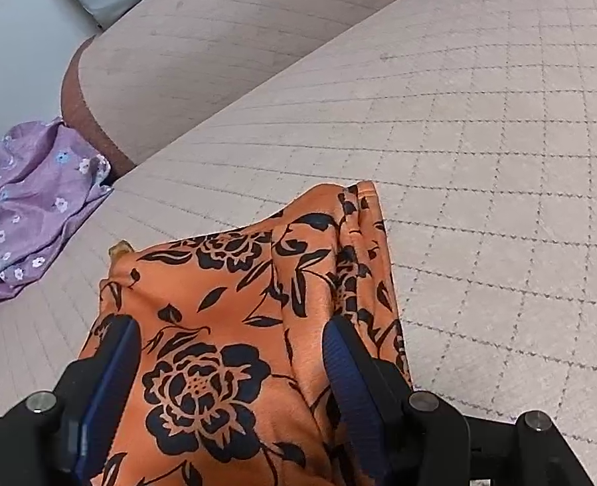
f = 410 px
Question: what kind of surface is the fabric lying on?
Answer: a quilted, padded surface

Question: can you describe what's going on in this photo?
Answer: a two-fingered black gripper is positioned over a piece of orange fabric with a black floral print, which lies on a beige quilted surface. a purple cloth with small flowers sits off to the left. behind it there's a beige padded shape with a brown edge, next to a pale wall.

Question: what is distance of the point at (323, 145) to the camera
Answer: Approximately 377 mm.

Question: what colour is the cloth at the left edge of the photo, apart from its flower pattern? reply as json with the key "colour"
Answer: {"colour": "purple"}

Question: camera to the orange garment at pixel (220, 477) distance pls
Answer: I'd estimate 161 mm.

